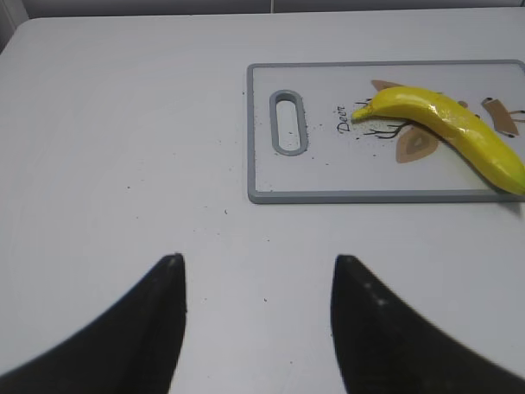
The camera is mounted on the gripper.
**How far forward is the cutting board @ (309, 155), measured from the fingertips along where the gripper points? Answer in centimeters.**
Looks like 33.5 cm.

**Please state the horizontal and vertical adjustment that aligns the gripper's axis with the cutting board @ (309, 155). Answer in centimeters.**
Move the gripper 5.9 cm to the right and 7.0 cm down.

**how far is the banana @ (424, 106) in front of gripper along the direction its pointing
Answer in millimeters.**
About 359 mm, forward only.

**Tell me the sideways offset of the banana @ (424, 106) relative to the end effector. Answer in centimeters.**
Close to 18.4 cm to the right.

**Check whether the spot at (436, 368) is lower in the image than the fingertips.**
Yes.

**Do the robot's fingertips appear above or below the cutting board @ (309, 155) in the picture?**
The robot's fingertips appear below the cutting board @ (309, 155) in the picture.

